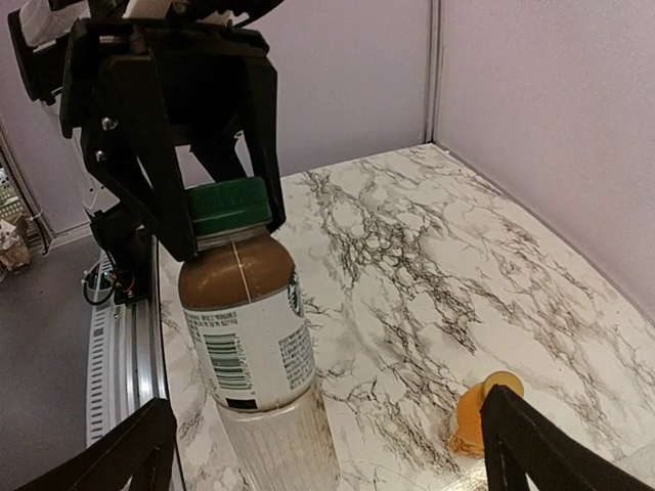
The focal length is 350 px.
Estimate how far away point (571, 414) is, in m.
0.323
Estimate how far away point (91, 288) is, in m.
0.554
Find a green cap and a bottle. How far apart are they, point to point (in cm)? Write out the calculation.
Green cap: at (230, 205), depth ~ 12.7 cm
Bottle: at (239, 286), depth ~ 12.6 cm
Difference across the image ~ 3.0 cm
Depth difference = 12.7 - 12.6 = 0.1 cm
Straight-line distance = sqrt(difference across the image**2 + depth difference**2) = sqrt(3.0**2 + 0.1**2) = 3.0 cm
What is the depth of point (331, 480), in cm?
16.0
